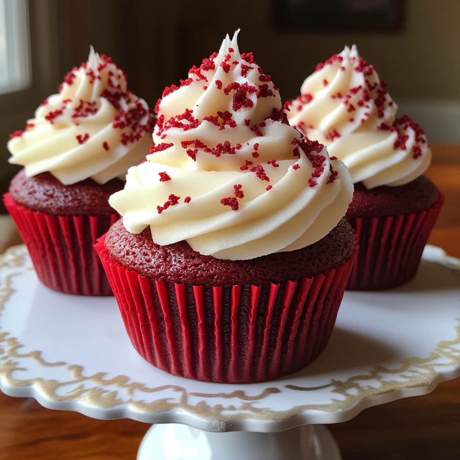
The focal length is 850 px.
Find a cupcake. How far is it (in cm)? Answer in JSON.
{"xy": [229, 232], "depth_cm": 21.4}
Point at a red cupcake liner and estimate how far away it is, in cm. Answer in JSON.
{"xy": [227, 322], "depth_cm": 22.3}
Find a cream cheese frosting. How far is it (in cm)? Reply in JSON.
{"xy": [232, 168], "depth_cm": 22.3}
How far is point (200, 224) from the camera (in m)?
0.215
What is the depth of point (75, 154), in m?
0.278
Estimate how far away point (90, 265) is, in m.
0.284
